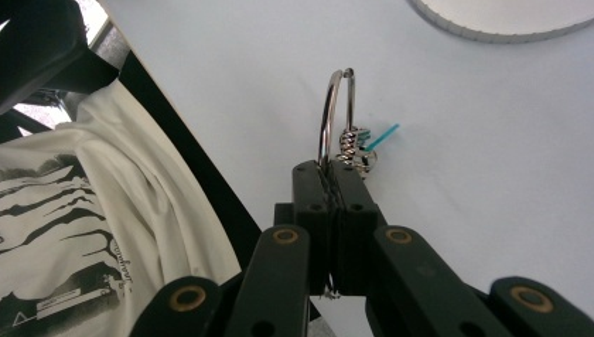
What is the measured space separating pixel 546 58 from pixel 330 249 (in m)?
0.21

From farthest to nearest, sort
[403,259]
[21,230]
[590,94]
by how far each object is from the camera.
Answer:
[21,230], [590,94], [403,259]

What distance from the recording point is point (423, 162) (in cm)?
23.3

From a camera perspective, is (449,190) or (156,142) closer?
(449,190)

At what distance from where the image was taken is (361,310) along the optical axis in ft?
0.84

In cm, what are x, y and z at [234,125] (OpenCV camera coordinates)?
(-6.0, -4.1, 29.2)

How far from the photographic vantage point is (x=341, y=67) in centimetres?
25.0

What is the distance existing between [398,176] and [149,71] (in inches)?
10.86

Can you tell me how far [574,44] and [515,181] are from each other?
0.09 meters

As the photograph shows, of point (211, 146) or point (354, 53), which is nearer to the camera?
point (354, 53)

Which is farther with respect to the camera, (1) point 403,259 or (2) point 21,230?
(2) point 21,230

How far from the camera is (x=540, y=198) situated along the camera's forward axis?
20.7 cm

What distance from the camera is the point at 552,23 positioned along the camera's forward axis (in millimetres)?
189

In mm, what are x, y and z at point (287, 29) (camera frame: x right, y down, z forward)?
(-8, -121, 266)

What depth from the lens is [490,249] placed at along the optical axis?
0.722 ft

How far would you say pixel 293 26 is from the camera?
26.4 centimetres

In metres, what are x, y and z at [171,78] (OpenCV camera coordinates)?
(-0.129, -0.093, 0.316)

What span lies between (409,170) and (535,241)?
0.312ft

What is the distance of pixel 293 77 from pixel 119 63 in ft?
4.13

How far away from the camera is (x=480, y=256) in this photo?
8.76 inches

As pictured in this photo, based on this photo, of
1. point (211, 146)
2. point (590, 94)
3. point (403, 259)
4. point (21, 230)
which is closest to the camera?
point (403, 259)

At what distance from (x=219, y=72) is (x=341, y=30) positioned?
121 millimetres

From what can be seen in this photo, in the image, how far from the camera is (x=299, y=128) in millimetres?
267
